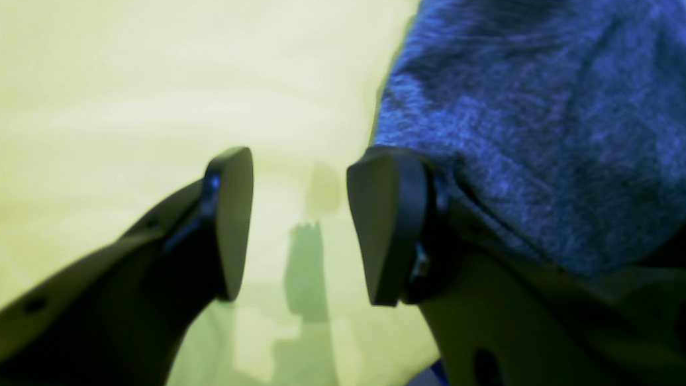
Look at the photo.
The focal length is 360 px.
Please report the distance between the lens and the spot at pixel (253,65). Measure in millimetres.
Maybe 181 mm.
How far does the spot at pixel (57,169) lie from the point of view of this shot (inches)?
It's roughly 6.2 in from the lens.
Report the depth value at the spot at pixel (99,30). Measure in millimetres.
I'd estimate 162 mm.
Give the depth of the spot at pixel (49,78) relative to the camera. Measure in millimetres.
Approximately 157 mm.
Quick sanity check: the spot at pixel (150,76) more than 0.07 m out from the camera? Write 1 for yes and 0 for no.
1
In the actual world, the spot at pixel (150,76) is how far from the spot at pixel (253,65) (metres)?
Roughly 0.050 m.
